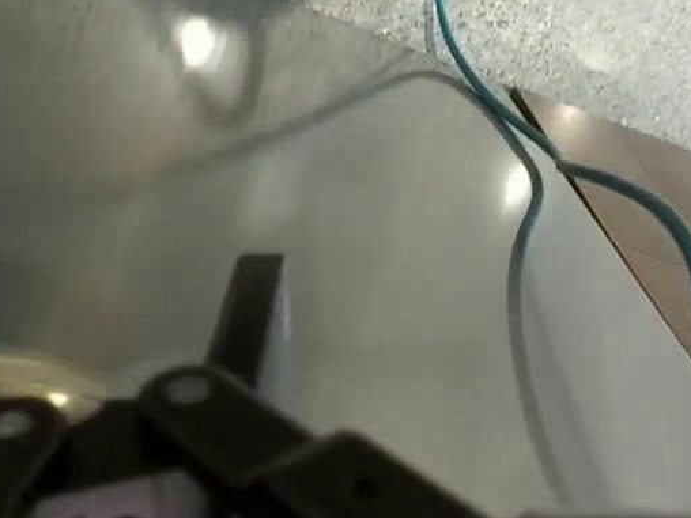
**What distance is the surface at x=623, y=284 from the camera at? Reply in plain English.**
Looks like 55.8 centimeters.

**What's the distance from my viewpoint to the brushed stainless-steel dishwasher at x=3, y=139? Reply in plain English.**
It's 42.4 centimeters away.

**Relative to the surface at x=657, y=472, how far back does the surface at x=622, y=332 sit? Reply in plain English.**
I'd say 10.9 centimeters.

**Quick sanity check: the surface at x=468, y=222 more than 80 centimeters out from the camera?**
no

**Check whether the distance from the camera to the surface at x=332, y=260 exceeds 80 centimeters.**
no

